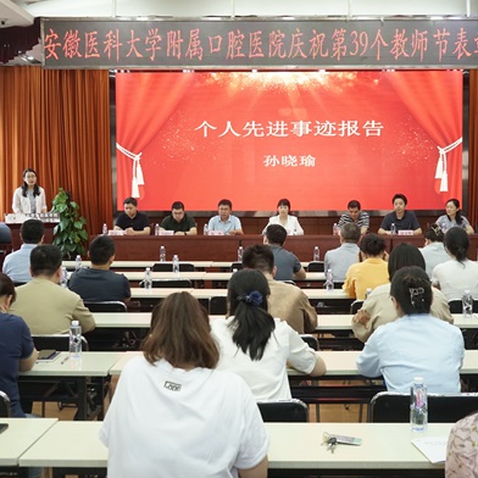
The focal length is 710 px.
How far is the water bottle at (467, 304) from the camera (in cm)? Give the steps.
Opposite edges: (467, 290), (467, 316)
Real size ≈ 17.4 cm
Apparent size = 316 − 290 = 26 px
Distance from the camera = focal length × real size ÷ apparent size = 710 × 17.4 ÷ 26 = 475.2 cm
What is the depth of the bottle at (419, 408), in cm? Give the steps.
Opposite edges: (418, 378), (418, 433)
Real size ≈ 19.4 cm
Apparent size = 433 − 378 = 55 px
Distance from the camera = focal length × real size ÷ apparent size = 710 × 19.4 ÷ 55 = 250.4 cm
